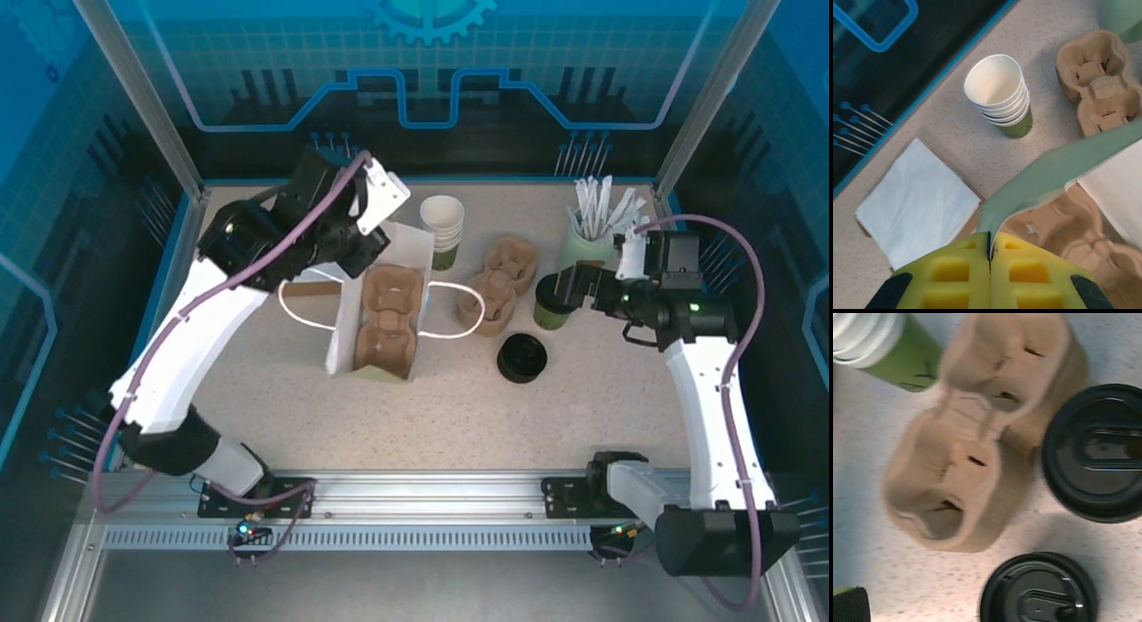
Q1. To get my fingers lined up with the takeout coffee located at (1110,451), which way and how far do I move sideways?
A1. right by 1.6 in

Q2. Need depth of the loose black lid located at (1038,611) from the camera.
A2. about 11.6 in

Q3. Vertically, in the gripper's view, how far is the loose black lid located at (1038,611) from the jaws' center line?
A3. down by 6.4 in

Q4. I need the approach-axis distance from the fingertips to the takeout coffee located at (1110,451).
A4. about 5.4 in

